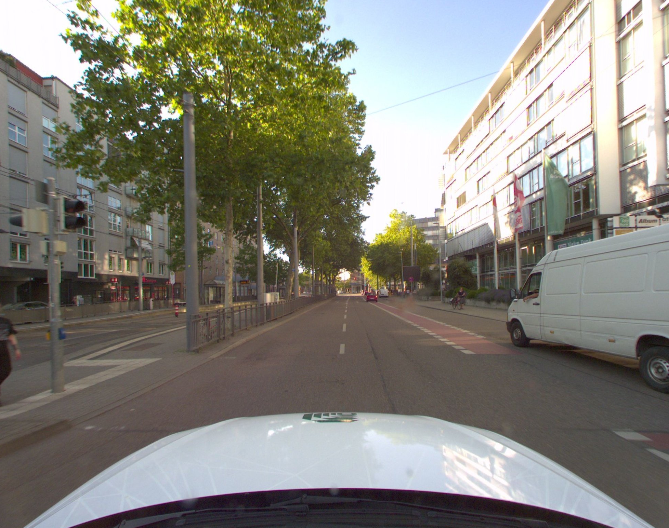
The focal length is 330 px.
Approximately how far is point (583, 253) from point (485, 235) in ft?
132

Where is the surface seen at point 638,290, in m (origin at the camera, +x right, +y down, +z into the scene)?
(4.89, 0.43, 5.49)

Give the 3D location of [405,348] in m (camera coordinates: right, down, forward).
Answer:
(1.80, 2.15, 8.44)

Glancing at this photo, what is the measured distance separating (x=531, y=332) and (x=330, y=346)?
5.09 m

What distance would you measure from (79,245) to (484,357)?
46024mm

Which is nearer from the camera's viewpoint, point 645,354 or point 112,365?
point 645,354

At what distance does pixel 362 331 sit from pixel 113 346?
8.04 m

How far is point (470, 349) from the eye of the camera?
839 centimetres

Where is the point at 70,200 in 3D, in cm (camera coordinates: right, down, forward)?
(-444, -104, 551)

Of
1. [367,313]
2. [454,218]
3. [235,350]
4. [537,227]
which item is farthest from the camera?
[454,218]

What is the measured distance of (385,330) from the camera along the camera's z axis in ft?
41.0

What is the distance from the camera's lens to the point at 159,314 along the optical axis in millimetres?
25746

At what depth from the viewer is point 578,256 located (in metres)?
7.01

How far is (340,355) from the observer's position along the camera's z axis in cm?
754

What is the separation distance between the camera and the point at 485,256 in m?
48.5

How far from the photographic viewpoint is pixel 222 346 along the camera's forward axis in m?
8.84

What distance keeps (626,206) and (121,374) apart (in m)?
32.0

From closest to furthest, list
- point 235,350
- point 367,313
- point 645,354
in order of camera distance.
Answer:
point 645,354 → point 235,350 → point 367,313

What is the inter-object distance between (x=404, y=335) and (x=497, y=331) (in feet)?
11.8

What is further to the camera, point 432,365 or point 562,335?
point 562,335

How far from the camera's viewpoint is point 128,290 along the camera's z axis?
44221mm

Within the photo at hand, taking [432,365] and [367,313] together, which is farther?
[367,313]

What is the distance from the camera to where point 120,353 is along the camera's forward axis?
8378 mm
